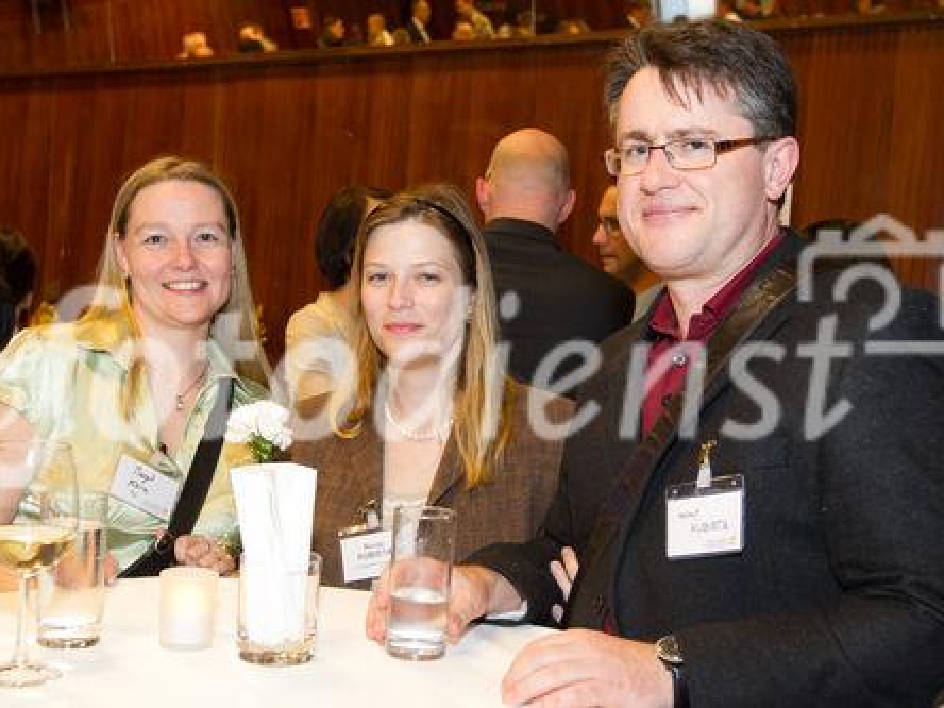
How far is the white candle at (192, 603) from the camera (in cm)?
182.6
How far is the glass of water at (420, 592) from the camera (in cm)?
185.6
